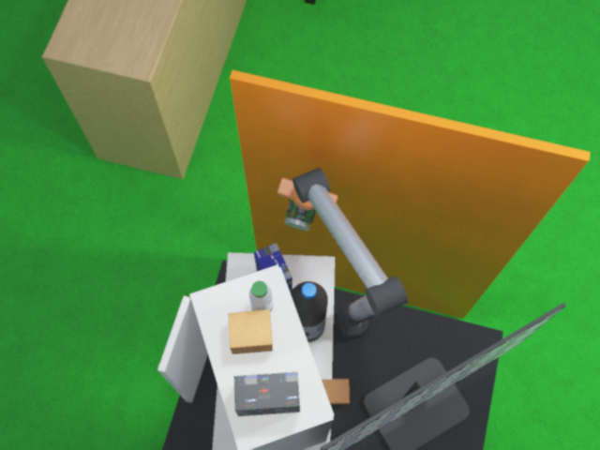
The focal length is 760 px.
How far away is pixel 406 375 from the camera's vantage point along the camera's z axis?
186.3 cm

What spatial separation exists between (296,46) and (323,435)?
1.904 m

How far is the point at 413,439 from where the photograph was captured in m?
1.807

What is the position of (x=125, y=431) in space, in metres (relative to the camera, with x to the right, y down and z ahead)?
(-0.592, 0.699, 2.569)

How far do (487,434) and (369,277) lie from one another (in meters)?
1.368

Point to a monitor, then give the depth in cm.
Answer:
(434, 409), 183.3 cm

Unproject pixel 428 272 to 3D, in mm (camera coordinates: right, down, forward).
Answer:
(403, 148, 2374)

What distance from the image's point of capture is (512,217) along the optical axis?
73.46 inches

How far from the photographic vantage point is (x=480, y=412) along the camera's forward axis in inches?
72.47

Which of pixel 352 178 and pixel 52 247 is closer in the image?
pixel 352 178

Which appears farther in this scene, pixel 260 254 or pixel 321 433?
pixel 260 254

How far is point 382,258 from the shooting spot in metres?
2.369

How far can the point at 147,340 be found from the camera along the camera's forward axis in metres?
2.684

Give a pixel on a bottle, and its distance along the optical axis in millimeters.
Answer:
(261, 296), 1406 millimeters

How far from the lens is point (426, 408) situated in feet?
6.017

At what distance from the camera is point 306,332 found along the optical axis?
1803mm

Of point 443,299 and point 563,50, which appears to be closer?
point 443,299

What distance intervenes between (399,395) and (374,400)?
6.3cm

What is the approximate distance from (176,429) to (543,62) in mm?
2161
